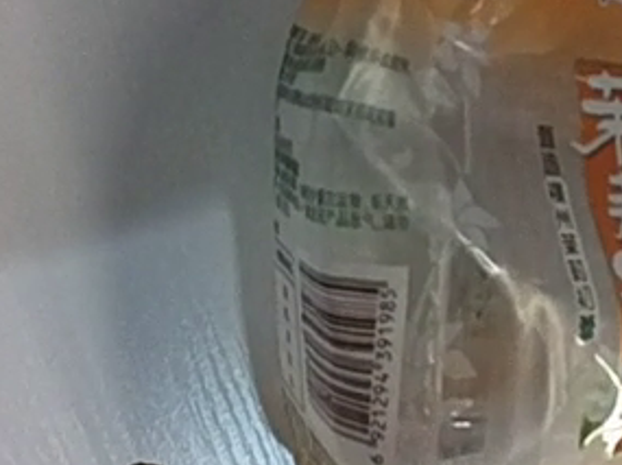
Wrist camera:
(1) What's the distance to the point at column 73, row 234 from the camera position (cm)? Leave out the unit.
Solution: 14.5
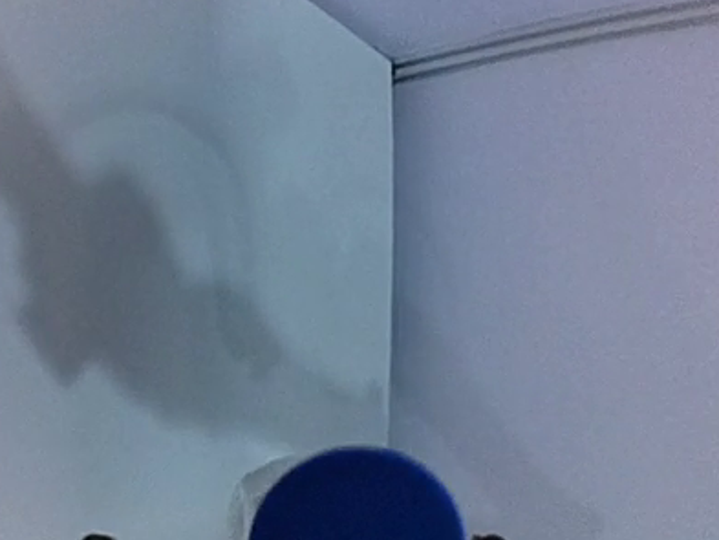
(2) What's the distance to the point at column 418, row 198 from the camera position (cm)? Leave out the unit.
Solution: 84.8
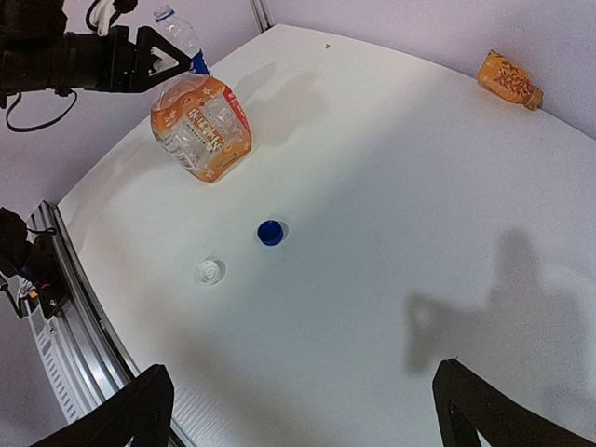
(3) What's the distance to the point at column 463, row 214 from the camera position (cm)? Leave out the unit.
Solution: 35.6
